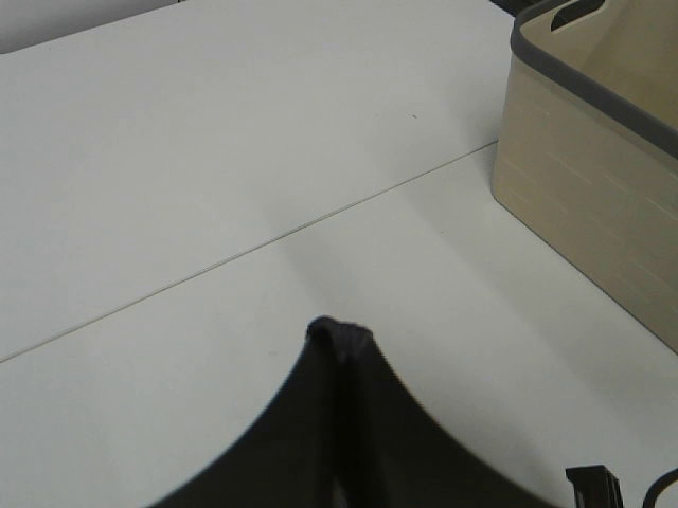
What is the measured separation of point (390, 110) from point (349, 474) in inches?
26.38

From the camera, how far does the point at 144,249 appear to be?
602mm

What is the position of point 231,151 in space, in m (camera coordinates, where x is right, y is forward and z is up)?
(-0.140, 0.697, 0.106)

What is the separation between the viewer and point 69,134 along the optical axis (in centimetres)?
74.1

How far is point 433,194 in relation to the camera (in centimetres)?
62.7

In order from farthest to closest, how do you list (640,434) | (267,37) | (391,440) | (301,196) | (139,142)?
(267,37), (139,142), (301,196), (640,434), (391,440)

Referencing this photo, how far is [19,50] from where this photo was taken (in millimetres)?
927

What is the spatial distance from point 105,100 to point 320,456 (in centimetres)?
82.6

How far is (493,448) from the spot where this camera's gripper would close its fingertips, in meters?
0.380

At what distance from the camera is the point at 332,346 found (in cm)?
10.6

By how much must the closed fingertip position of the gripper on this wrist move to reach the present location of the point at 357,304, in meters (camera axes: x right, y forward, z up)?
(0.021, 0.419, -0.044)

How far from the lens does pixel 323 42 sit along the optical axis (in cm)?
84.5

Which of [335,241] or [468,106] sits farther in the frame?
[468,106]

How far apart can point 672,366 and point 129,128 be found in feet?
2.308

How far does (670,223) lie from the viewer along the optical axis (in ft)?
1.363

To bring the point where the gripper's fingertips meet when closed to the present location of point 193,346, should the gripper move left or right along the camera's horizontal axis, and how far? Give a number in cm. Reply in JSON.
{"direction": "left", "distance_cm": 14.3}

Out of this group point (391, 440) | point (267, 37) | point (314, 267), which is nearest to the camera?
point (391, 440)

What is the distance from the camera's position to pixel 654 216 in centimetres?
42.5

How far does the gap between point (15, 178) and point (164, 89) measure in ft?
0.788

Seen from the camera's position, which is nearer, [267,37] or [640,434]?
[640,434]

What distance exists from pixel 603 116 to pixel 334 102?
40.7cm

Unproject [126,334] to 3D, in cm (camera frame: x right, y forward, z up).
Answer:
(-21.4, 53.5, -10.6)

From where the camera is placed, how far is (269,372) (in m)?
0.499

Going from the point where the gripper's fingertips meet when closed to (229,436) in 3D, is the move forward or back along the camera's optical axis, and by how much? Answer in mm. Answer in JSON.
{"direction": "forward", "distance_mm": 343}

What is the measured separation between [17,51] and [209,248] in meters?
0.586

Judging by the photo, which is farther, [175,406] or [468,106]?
[468,106]

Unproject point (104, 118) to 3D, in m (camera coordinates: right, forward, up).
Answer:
(-0.335, 0.760, 0.163)
